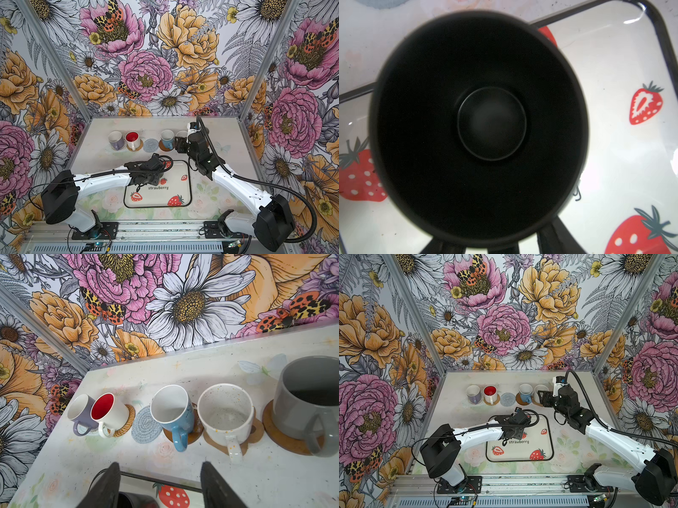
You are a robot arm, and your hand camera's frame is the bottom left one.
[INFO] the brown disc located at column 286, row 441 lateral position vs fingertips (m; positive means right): 0.234
